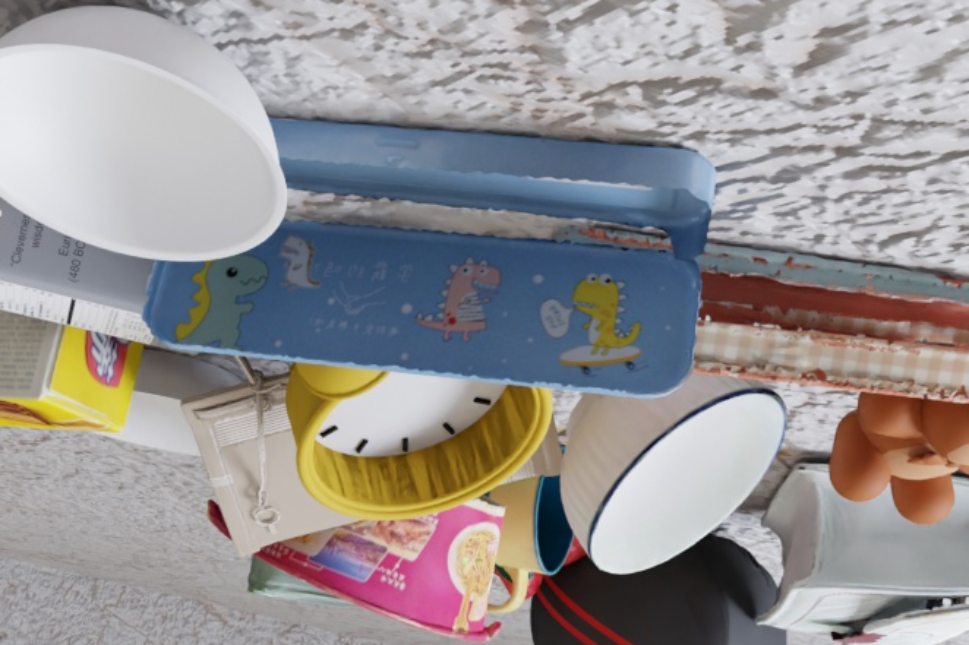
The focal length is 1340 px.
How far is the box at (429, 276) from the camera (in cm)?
47.7
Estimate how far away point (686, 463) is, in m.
0.624
